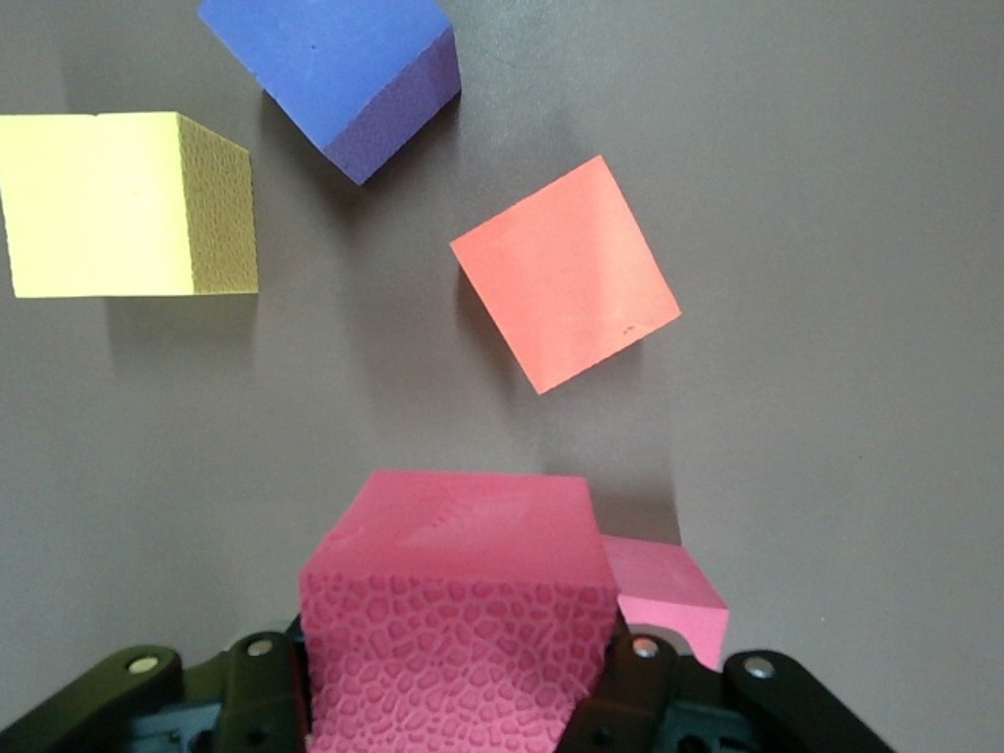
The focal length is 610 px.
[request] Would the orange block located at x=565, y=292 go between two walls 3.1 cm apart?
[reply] Nope
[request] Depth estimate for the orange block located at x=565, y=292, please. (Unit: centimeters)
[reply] Around 21.2 cm
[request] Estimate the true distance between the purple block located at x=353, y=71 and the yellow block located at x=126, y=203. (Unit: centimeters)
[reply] Around 8.9 cm
